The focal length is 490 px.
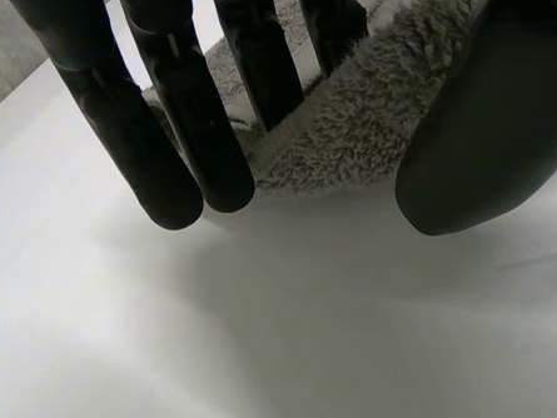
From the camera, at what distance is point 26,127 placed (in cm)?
44.2

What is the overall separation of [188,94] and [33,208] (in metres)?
0.22

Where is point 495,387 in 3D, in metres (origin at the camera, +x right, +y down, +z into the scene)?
(0.055, 0.045, 0.120)

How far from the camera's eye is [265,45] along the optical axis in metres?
0.15

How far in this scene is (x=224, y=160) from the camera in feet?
0.47

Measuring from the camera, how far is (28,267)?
0.27 meters

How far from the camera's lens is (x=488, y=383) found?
12.1 centimetres

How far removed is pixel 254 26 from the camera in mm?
149

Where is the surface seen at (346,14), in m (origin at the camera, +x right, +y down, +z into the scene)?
(0.021, -0.060, 0.151)

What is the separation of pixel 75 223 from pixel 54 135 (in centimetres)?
14.6

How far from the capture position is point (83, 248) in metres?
0.25

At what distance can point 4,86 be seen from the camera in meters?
0.56

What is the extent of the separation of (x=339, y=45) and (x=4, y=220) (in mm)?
271

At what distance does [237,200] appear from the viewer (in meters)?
0.15

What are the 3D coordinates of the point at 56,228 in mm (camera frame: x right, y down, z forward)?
(-124, 11, 283)
